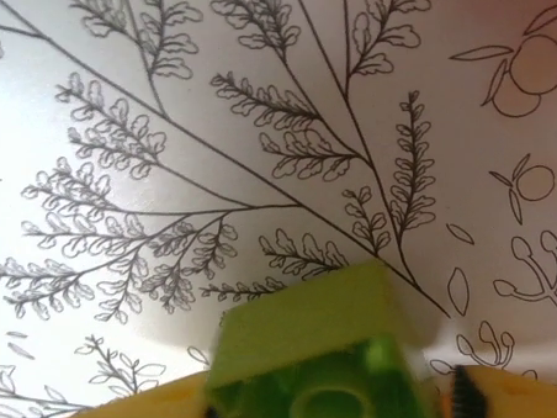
### sideways offset the green brick vs gripper
Left: 0.5 cm

### Up or down, going by the wrist camera, to point the end effector at the green brick?
[A] up
[B] down
[A]

